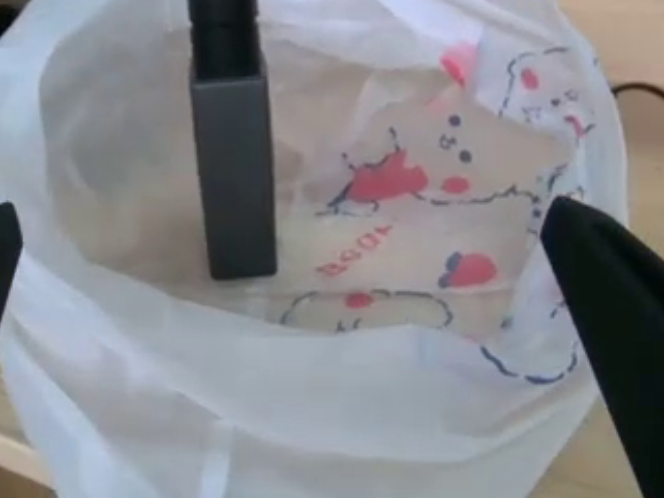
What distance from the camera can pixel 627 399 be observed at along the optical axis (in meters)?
0.104

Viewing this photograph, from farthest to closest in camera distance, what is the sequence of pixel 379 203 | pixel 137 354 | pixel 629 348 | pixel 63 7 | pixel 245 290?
pixel 379 203
pixel 245 290
pixel 63 7
pixel 137 354
pixel 629 348

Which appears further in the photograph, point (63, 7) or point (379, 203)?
point (379, 203)

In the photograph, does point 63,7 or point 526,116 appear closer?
point 63,7

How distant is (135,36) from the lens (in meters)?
0.309

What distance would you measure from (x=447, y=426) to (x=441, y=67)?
0.242 m

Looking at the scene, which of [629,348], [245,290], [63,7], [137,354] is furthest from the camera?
[245,290]

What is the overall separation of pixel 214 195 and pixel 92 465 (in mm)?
148

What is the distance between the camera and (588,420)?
0.814ft

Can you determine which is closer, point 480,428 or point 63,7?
point 480,428

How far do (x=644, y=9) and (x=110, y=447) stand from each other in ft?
1.687

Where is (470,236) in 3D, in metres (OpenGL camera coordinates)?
(0.067, 0.006, -0.350)

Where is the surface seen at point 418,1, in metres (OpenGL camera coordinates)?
(0.046, 0.136, -0.381)

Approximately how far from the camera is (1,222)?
10.7cm

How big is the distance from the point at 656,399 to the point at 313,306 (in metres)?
0.212

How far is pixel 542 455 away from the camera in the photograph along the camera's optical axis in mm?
207

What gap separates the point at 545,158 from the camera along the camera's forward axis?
1.179 feet

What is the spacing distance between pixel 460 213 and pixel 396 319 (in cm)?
9.8

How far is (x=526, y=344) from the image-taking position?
0.797ft

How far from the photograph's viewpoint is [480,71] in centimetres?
38.0

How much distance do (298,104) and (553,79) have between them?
150 mm

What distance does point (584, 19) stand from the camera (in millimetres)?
552

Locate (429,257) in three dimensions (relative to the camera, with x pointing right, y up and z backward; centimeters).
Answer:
(4.5, -0.4, -33.8)
